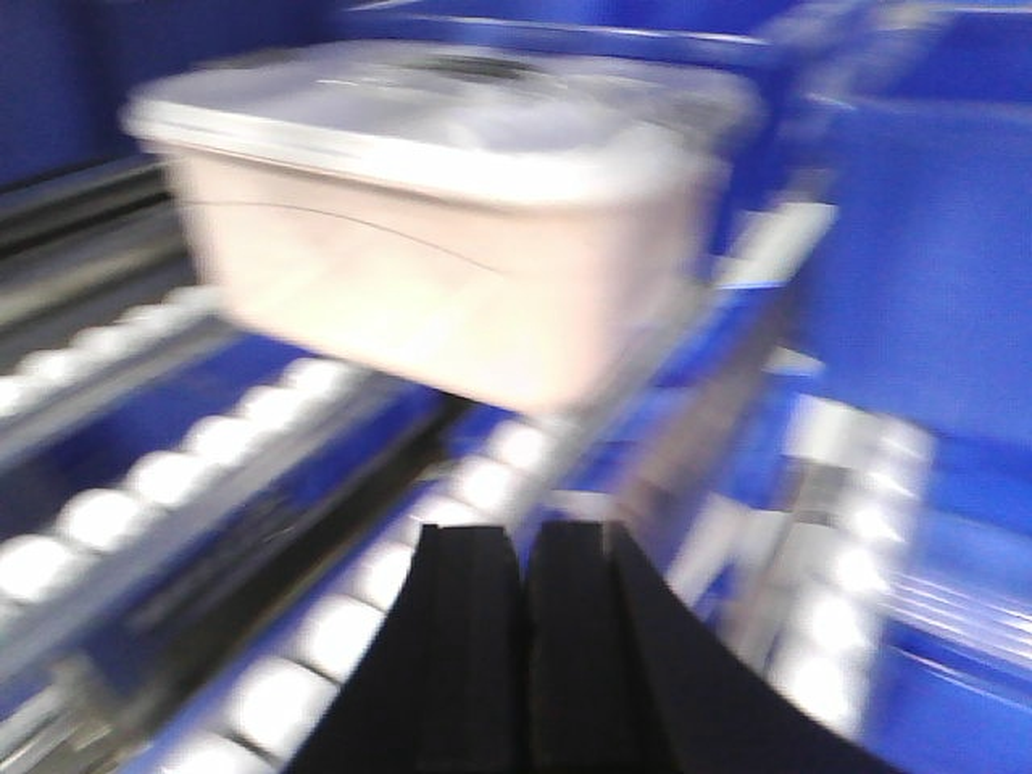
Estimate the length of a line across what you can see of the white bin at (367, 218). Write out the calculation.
True size: about 29.5 cm
Edge pixels: (180, 202), (699, 247)
Size in pixels = sqrt((699 - 180)^2 + (247 - 202)^2) = 521 px
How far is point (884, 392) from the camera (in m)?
0.40
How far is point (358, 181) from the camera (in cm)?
36.6
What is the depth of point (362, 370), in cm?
47.3
